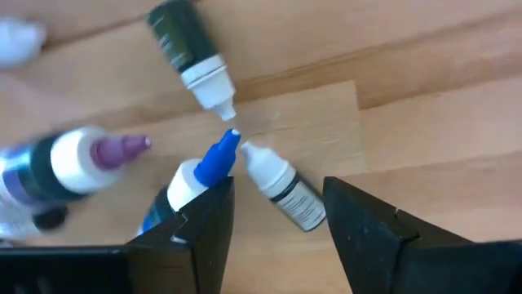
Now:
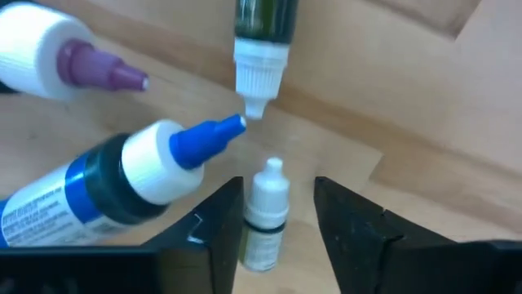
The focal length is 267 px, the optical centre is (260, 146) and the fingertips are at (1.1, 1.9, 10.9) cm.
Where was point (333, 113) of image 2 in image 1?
[292, 77]
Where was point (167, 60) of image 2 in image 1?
[162, 117]
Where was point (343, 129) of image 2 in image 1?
[309, 83]
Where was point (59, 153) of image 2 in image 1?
[133, 221]
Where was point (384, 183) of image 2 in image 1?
[376, 103]
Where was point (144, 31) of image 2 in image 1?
[137, 108]
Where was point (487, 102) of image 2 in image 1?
out of view
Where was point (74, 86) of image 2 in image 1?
[112, 169]
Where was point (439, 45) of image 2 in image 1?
out of view
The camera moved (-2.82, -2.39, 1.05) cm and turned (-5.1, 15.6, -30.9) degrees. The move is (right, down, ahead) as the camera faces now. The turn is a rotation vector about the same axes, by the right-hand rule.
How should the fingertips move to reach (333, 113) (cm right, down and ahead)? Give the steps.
Match in image 1: (292, 77)
Lens distortion: small
With the camera's turn undone = (292, 77) rotated by (5.1, -15.6, 30.9) degrees = (260, 61)
Shift in x = 260 - 333 = -73 px
Pixels from centre = 260 - 260 = 0 px
Depth = (focal length * move right - pixels from centre * move ahead) / shift = (267 * (-2.82) - 0 * 1.05) / (-73) = (-752.94 - 0) / (-73) = -752.94 / (-73) = 10.3 cm
Right of the camera = (x - centre x) * depth / focal length = (333 - 260) * 10.3 / 267 = 2.8 cm
Down from the camera = (y - centre y) * depth / focal length = (113 - 146) * 10.3 / 267 = -1.3 cm
Offset = (right, down, depth) - fingertips = (2.8, -1.3, 10.3) - (1.1, 1.9, 10.9) = (1.7, -3.2, -0.6) cm
Would closing now pinch that exact spot? no
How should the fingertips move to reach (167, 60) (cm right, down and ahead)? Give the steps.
Match in image 1: (162, 117)
Lens distortion: small
With the camera's turn undone = (162, 117) rotated by (5.1, -15.6, 30.9) degrees = (111, 12)
Shift in x = 111 - 167 = -56 px
Pixels from centre = 111 - 260 = -149 px
Depth = (focal length * move right - pixels from centre * move ahead) / shift = (267 * (-2.82) - (-149) * 1.05) / (-56) = (-752.94 - (-156.45)) / (-56) = -596.49 / (-56) = 10.7 cm
Right of the camera = (x - centre x) * depth / focal length = (167 - 260) * 10.7 / 267 = -3.7 cm
Down from the camera = (y - centre y) * depth / focal length = (60 - 146) * 10.7 / 267 = -3.4 cm
Offset = (right, down, depth) - fingertips = (-3.7, -3.4, 10.7) - (1.1, 1.9, 10.9) = (-4.8, -5.3, -0.2) cm
Would closing now pinch that exact spot? no
